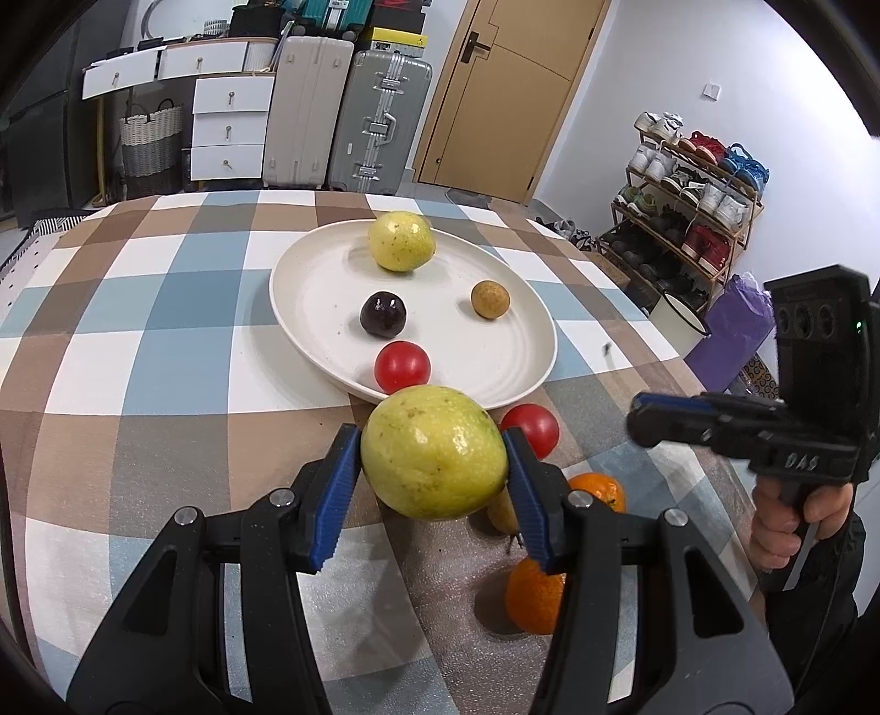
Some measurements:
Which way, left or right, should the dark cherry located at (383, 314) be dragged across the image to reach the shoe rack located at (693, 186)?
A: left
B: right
B
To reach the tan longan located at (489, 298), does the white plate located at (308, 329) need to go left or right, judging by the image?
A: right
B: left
A
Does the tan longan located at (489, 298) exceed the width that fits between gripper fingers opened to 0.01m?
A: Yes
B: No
A
